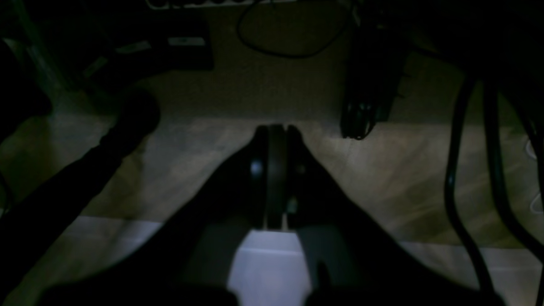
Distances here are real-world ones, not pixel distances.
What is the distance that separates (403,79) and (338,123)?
19.6 centimetres

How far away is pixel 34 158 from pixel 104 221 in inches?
14.43

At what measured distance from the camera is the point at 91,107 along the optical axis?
0.775 m

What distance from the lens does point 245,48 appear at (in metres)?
0.624

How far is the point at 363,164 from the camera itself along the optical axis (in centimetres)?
79.5

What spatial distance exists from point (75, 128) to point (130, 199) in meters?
0.358

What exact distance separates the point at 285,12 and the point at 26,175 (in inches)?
48.56

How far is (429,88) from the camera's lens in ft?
2.082

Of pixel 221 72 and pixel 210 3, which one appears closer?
pixel 210 3

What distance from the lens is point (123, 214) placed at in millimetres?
1116

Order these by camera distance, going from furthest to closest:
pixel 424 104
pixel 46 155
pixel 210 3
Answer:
pixel 46 155 > pixel 424 104 > pixel 210 3

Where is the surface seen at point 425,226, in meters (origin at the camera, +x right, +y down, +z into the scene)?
(0.589, 0.281, 0.941)

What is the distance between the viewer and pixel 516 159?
72.4 cm

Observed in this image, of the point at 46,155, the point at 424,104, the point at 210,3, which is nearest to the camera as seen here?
the point at 210,3

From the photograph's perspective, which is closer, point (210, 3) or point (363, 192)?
point (210, 3)

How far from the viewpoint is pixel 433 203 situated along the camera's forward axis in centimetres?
87.1

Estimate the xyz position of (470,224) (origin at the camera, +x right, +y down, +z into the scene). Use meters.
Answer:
(0.730, 0.264, 0.900)

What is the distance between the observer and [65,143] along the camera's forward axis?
880 mm

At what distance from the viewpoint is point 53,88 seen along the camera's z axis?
75.1 cm

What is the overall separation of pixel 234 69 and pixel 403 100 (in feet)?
1.498

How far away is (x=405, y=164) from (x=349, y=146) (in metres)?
0.196

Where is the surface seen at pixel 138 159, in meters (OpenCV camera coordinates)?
(-0.488, 0.025, 0.897)
